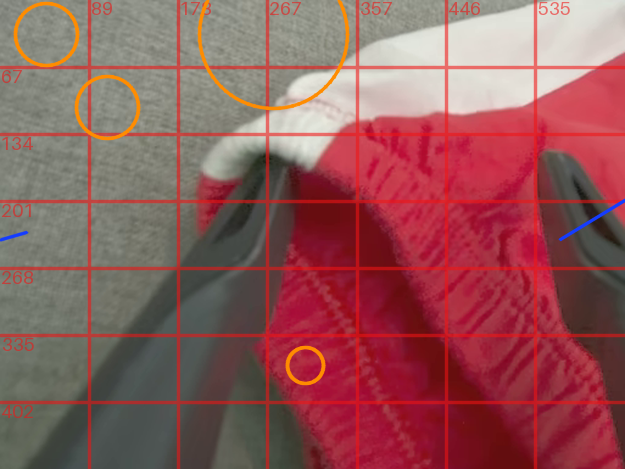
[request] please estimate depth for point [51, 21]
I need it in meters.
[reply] 0.120 m
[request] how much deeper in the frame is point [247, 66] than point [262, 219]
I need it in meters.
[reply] 0.052 m
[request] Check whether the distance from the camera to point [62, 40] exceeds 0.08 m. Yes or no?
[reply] Yes
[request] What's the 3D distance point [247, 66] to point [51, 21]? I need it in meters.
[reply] 0.042 m
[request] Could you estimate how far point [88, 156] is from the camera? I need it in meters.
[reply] 0.116 m
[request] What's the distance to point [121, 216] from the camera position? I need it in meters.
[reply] 0.116 m
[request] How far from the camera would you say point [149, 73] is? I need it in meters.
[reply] 0.127 m
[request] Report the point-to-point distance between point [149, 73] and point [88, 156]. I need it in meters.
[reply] 0.023 m
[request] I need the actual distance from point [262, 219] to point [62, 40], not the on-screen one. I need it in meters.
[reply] 0.065 m
